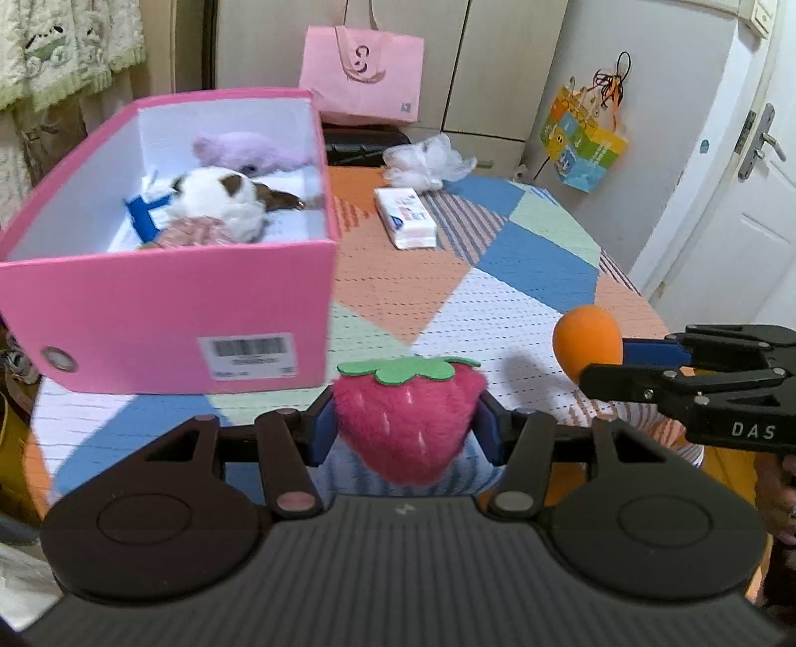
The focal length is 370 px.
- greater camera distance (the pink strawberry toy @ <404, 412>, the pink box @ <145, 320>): the pink box
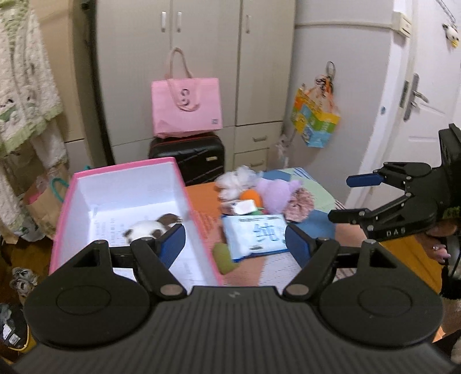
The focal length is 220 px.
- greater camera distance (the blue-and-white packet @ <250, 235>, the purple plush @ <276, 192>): the purple plush
